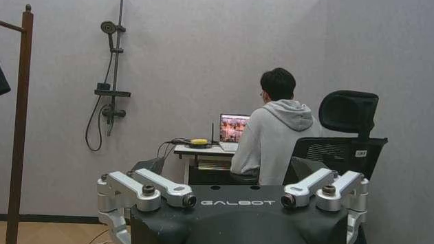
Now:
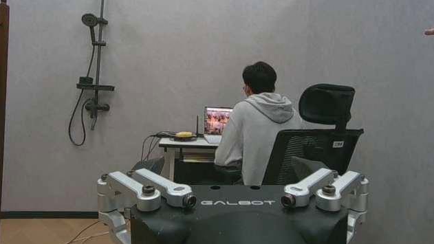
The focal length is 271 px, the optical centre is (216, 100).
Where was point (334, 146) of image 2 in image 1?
[357, 155]
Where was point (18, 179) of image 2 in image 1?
[37, 182]
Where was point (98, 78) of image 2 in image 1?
[115, 84]
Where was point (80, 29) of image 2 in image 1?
[98, 37]
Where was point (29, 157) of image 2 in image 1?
[47, 161]
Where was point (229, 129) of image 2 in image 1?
[246, 137]
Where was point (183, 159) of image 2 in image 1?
[198, 167]
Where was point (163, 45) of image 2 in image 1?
[179, 52]
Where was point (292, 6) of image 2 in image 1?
[309, 13]
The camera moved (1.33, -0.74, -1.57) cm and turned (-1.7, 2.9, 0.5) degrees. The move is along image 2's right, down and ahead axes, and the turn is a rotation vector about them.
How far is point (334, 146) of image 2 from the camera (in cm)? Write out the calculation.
Match in image 1: (357, 155)
Lens distortion: small
Corrected for the turn = (357, 155) rotated by (1.7, -2.9, -0.5) degrees = (340, 144)
Disparity in x = 340 - 334 = 6 px, too small to triangulate
Depth by eye ≈ 101.5 cm
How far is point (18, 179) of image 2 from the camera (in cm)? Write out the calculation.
Match in image 1: (37, 182)
Lens distortion: small
Corrected for the turn = (37, 182) rotated by (1.7, -2.9, -0.5) degrees = (19, 178)
Disparity in x = 19 - 18 = 1 px, too small to triangulate
Depth by eye ≈ 211.7 cm
